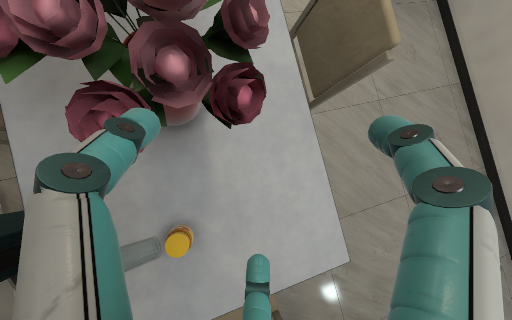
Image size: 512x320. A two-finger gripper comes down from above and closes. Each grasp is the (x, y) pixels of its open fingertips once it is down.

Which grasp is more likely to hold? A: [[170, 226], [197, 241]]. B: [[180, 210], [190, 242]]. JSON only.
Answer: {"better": "A", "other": "finger_hits_object"}

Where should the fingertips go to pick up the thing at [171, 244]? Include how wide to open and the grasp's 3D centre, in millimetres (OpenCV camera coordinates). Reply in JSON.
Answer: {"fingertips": [[163, 234], [195, 245]], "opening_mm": 87, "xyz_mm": [-200, 210, 562]}

